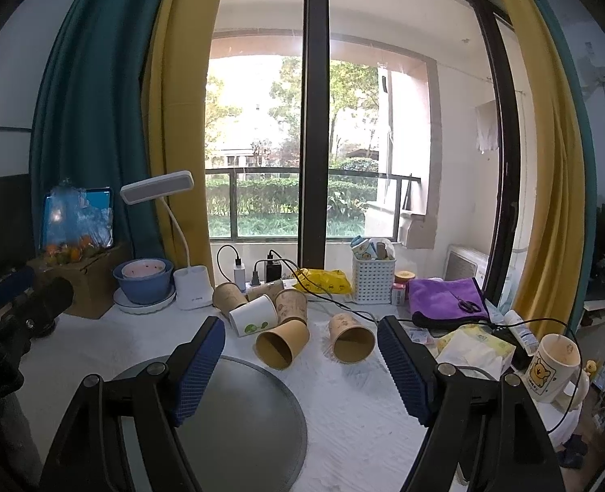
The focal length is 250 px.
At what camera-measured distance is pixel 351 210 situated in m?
2.209

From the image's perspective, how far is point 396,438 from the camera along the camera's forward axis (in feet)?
0.748

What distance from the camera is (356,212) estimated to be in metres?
2.214

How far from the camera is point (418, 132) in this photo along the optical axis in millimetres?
1865

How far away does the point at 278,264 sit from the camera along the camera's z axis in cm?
60.6

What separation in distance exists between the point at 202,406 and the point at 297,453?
0.149 m

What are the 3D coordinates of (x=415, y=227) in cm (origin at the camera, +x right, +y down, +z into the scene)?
(104.5, -17.4, 213.7)

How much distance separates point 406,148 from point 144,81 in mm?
2052

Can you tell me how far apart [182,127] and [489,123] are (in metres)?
1.954

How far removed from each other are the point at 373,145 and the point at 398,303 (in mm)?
1705

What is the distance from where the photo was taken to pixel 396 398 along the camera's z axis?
29.8 centimetres

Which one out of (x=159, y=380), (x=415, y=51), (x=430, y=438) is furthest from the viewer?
(x=415, y=51)

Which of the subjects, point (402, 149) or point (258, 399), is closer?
point (258, 399)

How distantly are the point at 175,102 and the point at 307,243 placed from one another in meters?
0.517

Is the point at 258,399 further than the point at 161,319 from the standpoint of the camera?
No

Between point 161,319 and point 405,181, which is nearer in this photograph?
point 161,319

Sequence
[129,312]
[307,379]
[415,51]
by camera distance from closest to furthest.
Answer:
1. [307,379]
2. [129,312]
3. [415,51]

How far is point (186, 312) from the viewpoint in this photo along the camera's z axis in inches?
20.68

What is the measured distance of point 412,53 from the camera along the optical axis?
1.550 meters

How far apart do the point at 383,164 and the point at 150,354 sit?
83.14 inches

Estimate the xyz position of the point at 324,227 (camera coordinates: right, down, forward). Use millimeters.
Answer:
(62, -52, 698)

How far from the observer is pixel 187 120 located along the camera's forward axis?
18.83 inches

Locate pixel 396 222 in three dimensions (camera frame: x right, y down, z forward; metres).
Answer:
(0.898, -0.225, 2.261)
